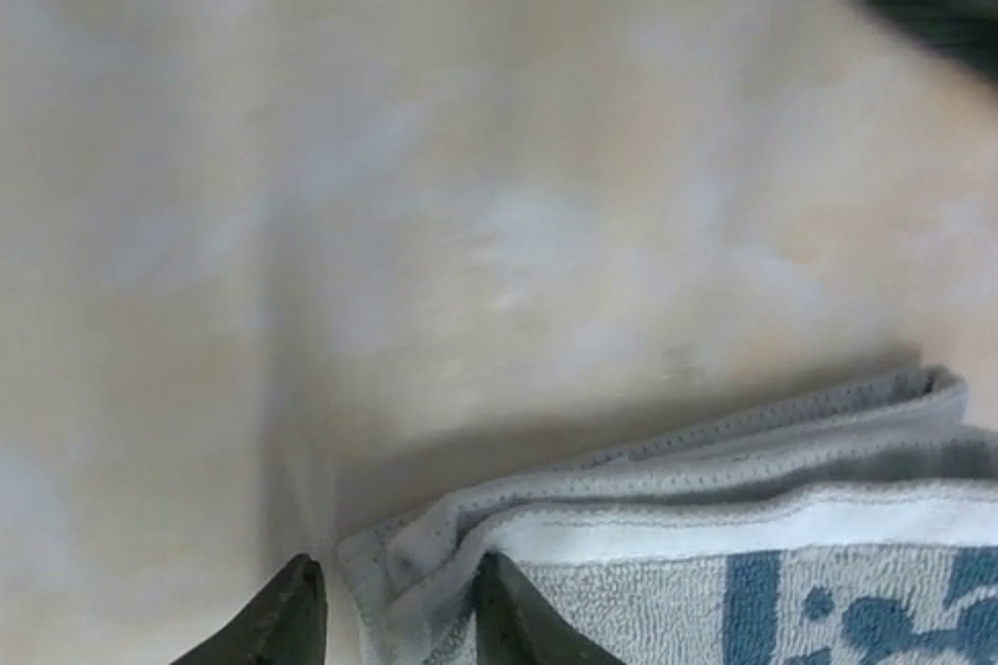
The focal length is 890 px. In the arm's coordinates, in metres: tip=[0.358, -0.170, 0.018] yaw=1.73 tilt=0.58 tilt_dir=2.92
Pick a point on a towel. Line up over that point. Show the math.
Towel: at (789, 553)
Where the gripper would land: (393, 571)
Gap right in the image ≈ 0.071 m
Gap up in the image ≈ 0.000 m
Image right, in the arm's axes = (cos(yaw), sin(yaw)) = (cos(1.73), sin(1.73)) = (-0.159, 0.987)
Image up, in the arm's axes = (-sin(yaw), cos(yaw)) = (-0.987, -0.159)
Move = gap right × image right + gap up × image up = 0.071 × (-0.159, 0.987) + 0.000 × (-0.987, -0.159) = (-0.011, 0.070) m
New position = tip + move = (0.358, -0.170) + (-0.011, 0.070) = (0.347, -0.100) m
Length of the move = √((-0.011)² + 0.070²) = 0.071 m
Lined up before the move (within 0.02 m)? 0.071 ≥ 0.02, so no
